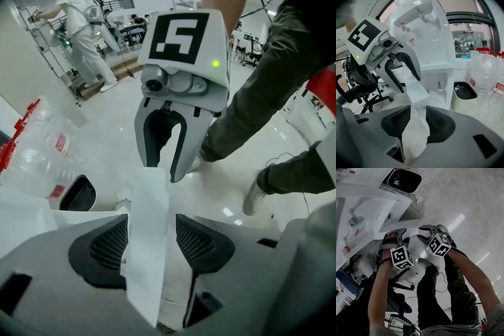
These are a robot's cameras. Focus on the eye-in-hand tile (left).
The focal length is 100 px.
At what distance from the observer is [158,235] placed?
0.321ft

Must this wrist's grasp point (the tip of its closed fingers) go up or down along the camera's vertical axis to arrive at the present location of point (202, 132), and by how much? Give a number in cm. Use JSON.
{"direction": "up", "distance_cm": 9.0}

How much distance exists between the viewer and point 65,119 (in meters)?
0.530

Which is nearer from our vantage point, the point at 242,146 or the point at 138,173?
the point at 138,173

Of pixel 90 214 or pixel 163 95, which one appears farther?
pixel 90 214

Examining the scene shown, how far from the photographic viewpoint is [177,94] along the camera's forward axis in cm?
9.3

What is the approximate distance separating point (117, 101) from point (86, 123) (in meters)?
0.401

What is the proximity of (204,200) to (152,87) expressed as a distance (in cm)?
49.7

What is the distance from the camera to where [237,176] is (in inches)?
19.98

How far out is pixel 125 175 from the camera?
0.530 meters

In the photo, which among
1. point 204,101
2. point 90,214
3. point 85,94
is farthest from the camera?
point 85,94

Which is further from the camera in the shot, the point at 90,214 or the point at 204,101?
the point at 90,214

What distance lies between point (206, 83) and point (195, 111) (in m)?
0.032

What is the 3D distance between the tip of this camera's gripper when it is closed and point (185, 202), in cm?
39.3

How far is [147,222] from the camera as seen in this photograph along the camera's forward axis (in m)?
0.100

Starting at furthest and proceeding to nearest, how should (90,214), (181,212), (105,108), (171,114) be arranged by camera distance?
(105,108) > (181,212) > (90,214) > (171,114)

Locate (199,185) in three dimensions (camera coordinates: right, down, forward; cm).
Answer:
(16.3, 9.1, 49.9)

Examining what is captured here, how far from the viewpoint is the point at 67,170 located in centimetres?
34.1

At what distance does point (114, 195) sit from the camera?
0.471 m

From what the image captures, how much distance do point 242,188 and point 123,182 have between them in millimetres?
660

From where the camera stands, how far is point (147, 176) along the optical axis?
11.3 centimetres

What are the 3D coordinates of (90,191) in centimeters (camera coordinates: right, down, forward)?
(-35.4, 11.1, 37.0)

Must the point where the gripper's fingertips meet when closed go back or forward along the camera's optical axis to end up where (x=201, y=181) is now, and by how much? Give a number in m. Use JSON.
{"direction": "forward", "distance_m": 0.396}

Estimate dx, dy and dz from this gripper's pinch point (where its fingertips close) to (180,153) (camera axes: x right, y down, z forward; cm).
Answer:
(2.3, -7.0, 0.6)

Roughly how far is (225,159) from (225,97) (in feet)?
1.760

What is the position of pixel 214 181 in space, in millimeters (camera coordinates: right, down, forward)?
(247, 70, 504)

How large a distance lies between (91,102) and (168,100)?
1481 mm
